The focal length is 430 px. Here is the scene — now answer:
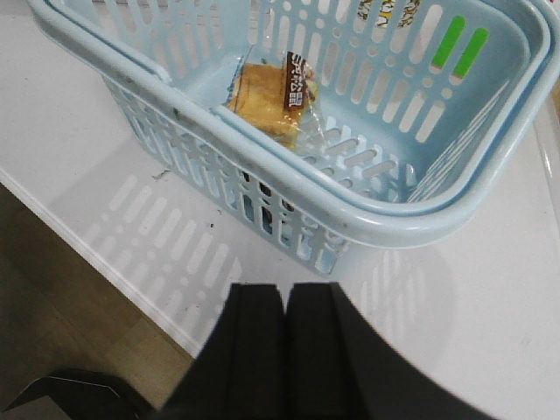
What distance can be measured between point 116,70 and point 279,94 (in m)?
0.18

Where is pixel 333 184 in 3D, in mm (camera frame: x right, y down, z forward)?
(28, -8, 210)

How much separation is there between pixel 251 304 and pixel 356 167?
34.3 cm

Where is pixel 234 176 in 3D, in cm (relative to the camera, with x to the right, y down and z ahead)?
(-3.1, -1.7, 31.1)

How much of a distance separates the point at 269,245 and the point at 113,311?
0.84 metres

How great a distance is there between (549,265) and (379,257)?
159 millimetres

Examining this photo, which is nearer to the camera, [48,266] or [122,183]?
[122,183]

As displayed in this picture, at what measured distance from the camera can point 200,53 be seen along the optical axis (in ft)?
1.48

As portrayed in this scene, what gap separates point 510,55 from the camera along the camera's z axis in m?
0.30

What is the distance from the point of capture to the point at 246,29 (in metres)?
0.46

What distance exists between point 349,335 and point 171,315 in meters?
0.30

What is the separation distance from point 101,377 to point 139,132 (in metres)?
0.84

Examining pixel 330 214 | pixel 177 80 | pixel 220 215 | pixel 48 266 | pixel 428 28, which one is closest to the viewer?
pixel 330 214

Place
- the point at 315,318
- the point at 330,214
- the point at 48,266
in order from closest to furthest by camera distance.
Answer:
1. the point at 315,318
2. the point at 330,214
3. the point at 48,266

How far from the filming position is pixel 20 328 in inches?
41.62

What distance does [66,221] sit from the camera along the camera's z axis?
39.6 cm

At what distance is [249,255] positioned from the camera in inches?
15.33

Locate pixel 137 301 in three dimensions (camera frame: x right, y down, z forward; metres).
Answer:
(-0.118, 0.086, 0.366)

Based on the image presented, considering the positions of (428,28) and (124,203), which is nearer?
(428,28)

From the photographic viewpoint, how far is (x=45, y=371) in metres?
1.01

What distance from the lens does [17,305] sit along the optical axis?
108.2 cm

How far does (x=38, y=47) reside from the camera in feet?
1.61
